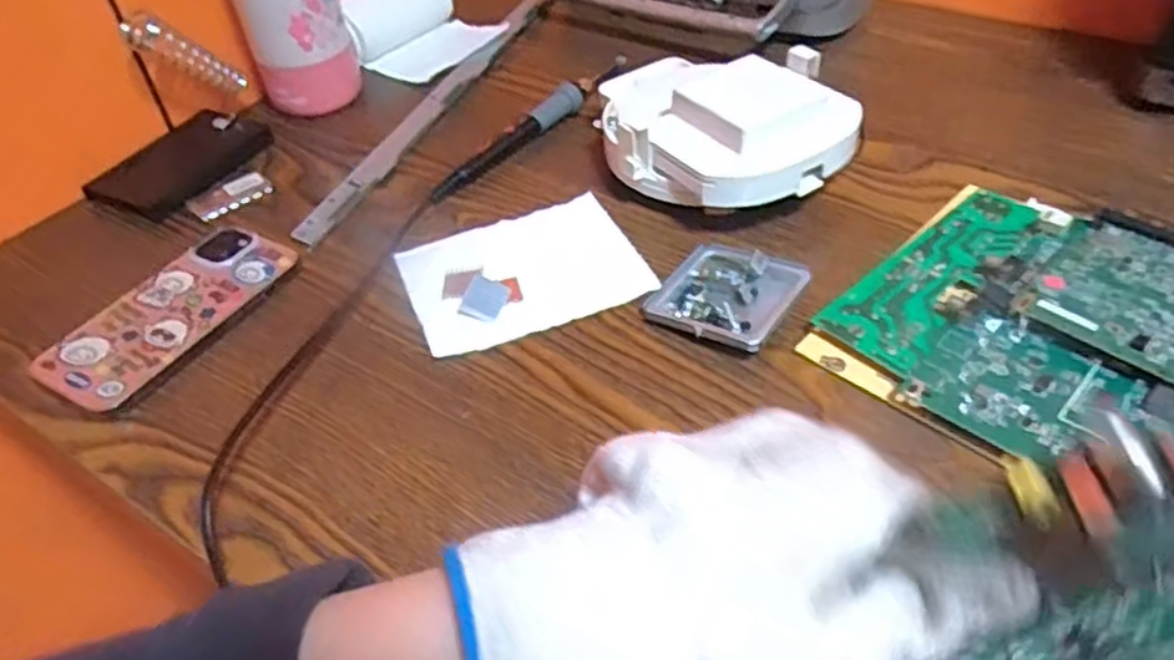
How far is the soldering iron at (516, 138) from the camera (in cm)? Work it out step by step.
Opposite edges: (439, 202), (621, 55)
Actual size across the view ≈ 16.2 cm
Size in the image = √((621 - 439)² + (202 - 55)²) = 234 px
Focal length ≈ 820 px
Depth = focal length × actual size / size in the image = 820 × 16.2 / 234 = 56.8 cm
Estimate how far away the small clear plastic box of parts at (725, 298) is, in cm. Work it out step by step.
Opposite edges: (641, 311), (810, 273)
Actual size across the view ≈ 9.2 cm
Size in the image = √((810 - 641)² + (311 - 273)²) = 173 px
Depth = focal length × actual size / size in the image = 820 × 9.2 / 173 = 43.6 cm
